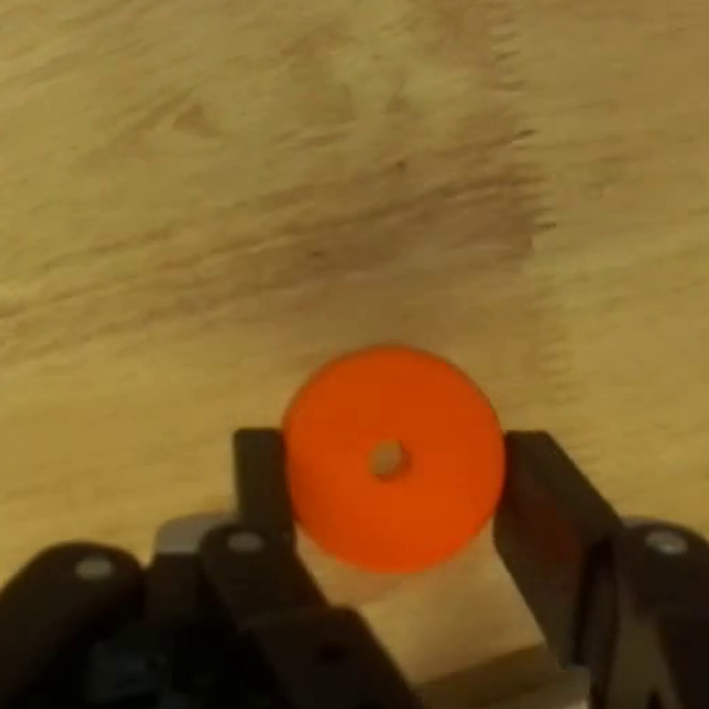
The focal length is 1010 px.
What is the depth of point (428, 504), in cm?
15.6
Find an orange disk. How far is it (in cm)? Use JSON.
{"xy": [395, 516], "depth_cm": 15.6}
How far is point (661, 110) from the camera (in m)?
0.203
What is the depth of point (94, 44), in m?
0.200
